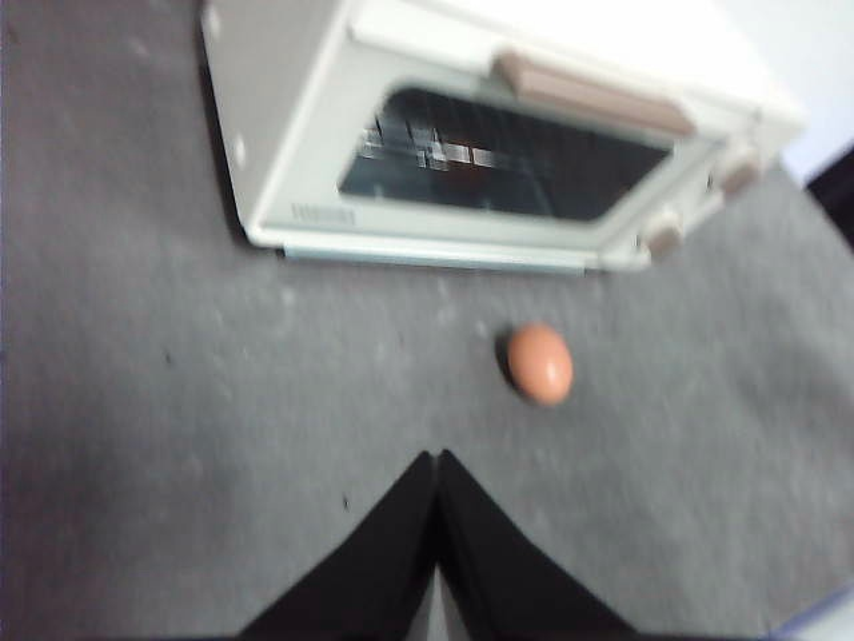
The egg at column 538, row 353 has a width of 4.4 centimeters.
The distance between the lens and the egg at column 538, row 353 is 42.7 centimeters.
